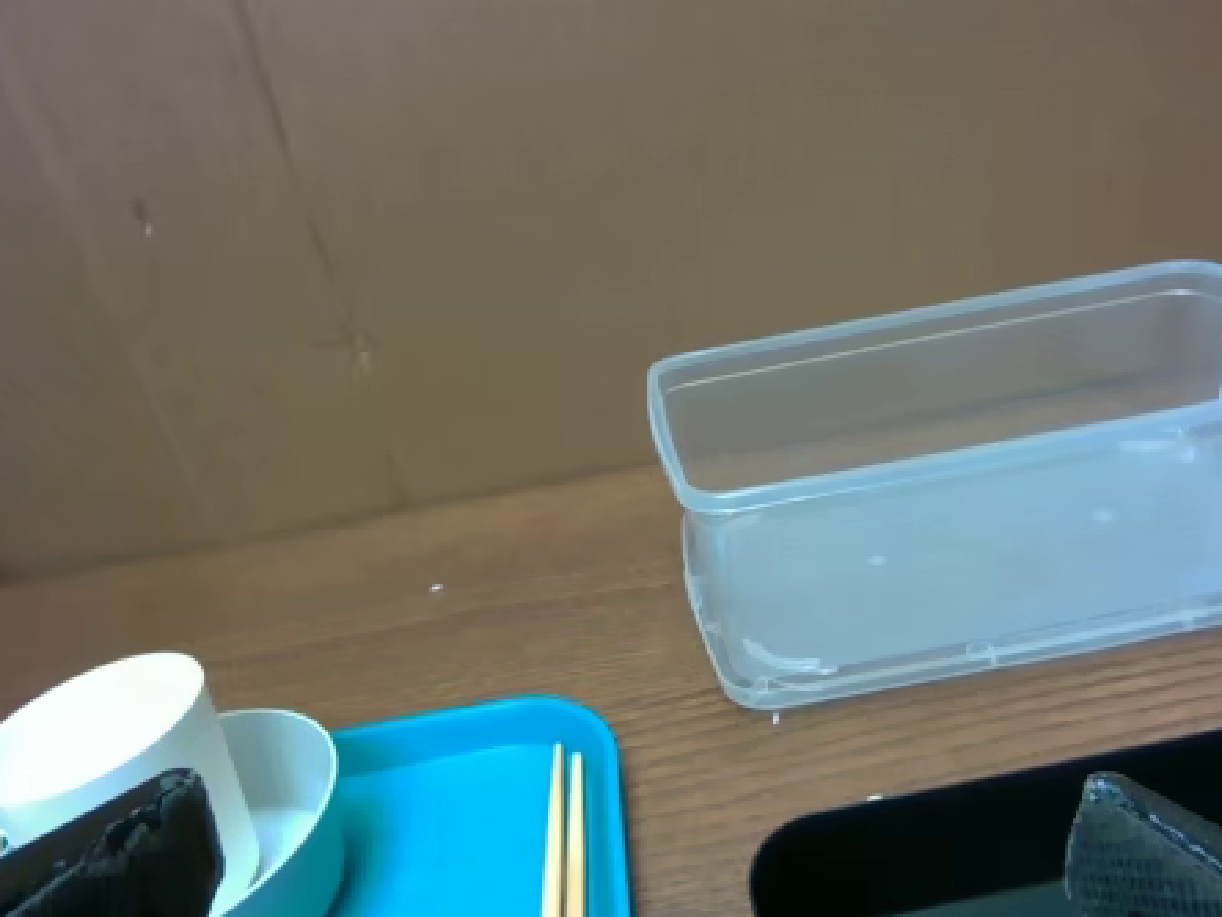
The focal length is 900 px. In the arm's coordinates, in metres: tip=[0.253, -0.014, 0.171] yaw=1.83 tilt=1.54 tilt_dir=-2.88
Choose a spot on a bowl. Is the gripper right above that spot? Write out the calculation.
Bowl: pixel (282, 747)
Where the gripper would land: below the image
Gap right in the image ~ -0.171 m
Gap up in the image ~ 0.202 m
Image right, in the arm's axes = (cos(yaw), sin(yaw)) = (cos(1.83), sin(1.83)) = (-0.256, 0.967)
Image up, in the arm's axes = (-sin(yaw), cos(yaw)) = (-0.967, -0.256)
Move = gap right * image right + gap up * image up = -0.171 * (-0.256, 0.967) + 0.202 * (-0.967, -0.256) = (-0.152, -0.217) m
Target = tip + move = (0.253, -0.014) + (-0.152, -0.217) = (0.101, -0.231) m
Distance to move = sqrt((-0.152)**2 + (-0.217)**2) = 0.265 m
Lined up (within 0.02 m)? 0.265 >= 0.02, so no
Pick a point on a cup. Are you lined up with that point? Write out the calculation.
Cup: pixel (116, 728)
Where the gripper would land: below the image
Gap right in the image ~ -0.197 m
Gap up in the image ~ 0.162 m
Image right, in the arm's axes = (cos(yaw), sin(yaw)) = (cos(1.83), sin(1.83)) = (-0.256, 0.967)
Image up, in the arm's axes = (-sin(yaw), cos(yaw)) = (-0.967, -0.256)
Move = gap right * image right + gap up * image up = -0.197 * (-0.256, 0.967) + 0.162 * (-0.967, -0.256) = (-0.106, -0.232) m
Target = tip + move = (0.253, -0.014) + (-0.106, -0.232) = (0.147, -0.246) m
Distance to move = sqrt((-0.106)**2 + (-0.232)**2) = 0.255 m
Lined up (within 0.02 m)? 0.255 >= 0.02, so no
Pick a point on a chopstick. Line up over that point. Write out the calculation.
Chopstick: pixel (565, 844)
Where the gripper would land: below the image
Gap right in the image ~ -0.061 m
Gap up in the image ~ 0.168 m
Image right, in the arm's axes = (cos(yaw), sin(yaw)) = (cos(1.83), sin(1.83)) = (-0.256, 0.967)
Image up, in the arm's axes = (-sin(yaw), cos(yaw)) = (-0.967, -0.256)
Move = gap right * image right + gap up * image up = -0.061 * (-0.256, 0.967) + 0.168 * (-0.967, -0.256) = (-0.147, -0.102) m
Target = tip + move = (0.253, -0.014) + (-0.147, -0.102) = (0.106, -0.116) m
Distance to move = sqrt((-0.147)**2 + (-0.102)**2) = 0.179 m
Lined up before moving (within 0.02 m)? 0.179 >= 0.02, so no
